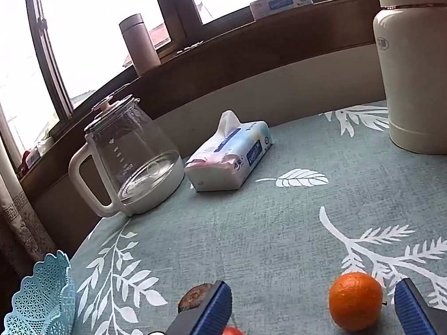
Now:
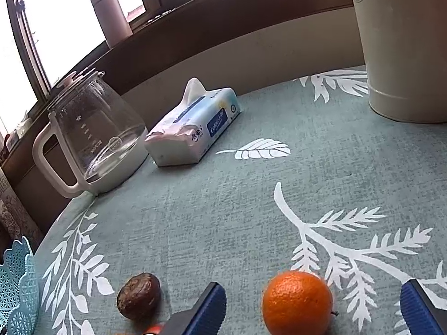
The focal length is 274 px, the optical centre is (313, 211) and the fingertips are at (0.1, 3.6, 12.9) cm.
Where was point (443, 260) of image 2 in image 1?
out of view
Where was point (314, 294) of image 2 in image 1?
[372, 286]
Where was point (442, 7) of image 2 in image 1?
out of view
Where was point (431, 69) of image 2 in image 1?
[443, 107]
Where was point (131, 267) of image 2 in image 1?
[184, 281]
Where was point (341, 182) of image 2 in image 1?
[376, 206]
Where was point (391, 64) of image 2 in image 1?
[410, 103]
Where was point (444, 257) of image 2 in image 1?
out of view
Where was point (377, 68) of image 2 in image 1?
[398, 106]
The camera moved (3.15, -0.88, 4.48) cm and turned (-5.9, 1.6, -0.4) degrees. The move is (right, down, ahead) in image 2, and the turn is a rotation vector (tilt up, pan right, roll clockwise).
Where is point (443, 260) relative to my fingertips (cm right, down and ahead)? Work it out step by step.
Match in image 1: out of view, so can't triangulate
Depth ≈ 15.2 cm
Right of the camera ≈ 8.0 cm
Down from the camera ≈ 3.0 cm
From the fingertips = (right, down, depth) - fingertips = (8.0, 3.0, 15.2) - (0.1, 3.6, 12.9) = (7.9, -0.6, 2.3) cm
Is that point where the fingertips would close? no
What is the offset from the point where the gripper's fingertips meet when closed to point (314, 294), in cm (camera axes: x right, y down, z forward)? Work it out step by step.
Match in image 1: (372, 286)
Lens distortion: too large to triangulate
Depth ≈ 12.7 cm
Right of the camera = (x - centre x) * depth / focal length = (314 - 313) * 12.7 / 274 = 0.0 cm
Down from the camera = (y - centre y) * depth / focal length = (294 - 211) * 12.7 / 274 = 3.8 cm
From the fingertips = (right, down, depth) - fingertips = (0.0, 3.8, 12.7) - (0.1, 3.6, 12.9) = (-0.1, 0.2, -0.2) cm
Is that point where the fingertips would close? yes
